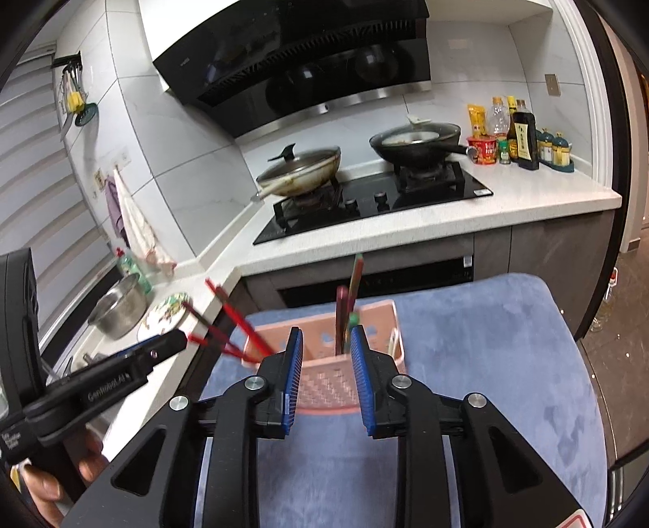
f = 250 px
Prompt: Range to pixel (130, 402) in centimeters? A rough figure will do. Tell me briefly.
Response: Measured from the camera, pixel (130, 402) is 36 cm away.

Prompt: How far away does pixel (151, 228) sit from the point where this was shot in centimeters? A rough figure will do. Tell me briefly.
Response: The range from the camera to pixel (151, 228) is 70 cm.

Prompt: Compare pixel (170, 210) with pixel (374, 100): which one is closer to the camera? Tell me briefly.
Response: Of pixel (170, 210) and pixel (374, 100), nearest the camera position is pixel (170, 210).

